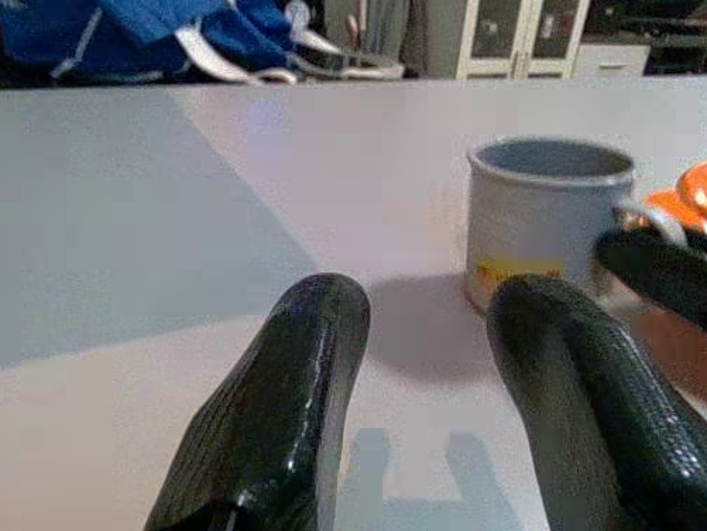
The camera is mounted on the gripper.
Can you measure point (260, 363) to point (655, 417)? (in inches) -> approximately 1.8 inches
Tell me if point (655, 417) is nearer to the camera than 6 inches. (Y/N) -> Y
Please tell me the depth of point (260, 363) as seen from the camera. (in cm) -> approximately 7.3 centimetres
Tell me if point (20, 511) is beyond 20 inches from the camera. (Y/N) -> N
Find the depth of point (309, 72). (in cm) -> approximately 84.3 centimetres
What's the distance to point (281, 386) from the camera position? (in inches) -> approximately 2.7 inches
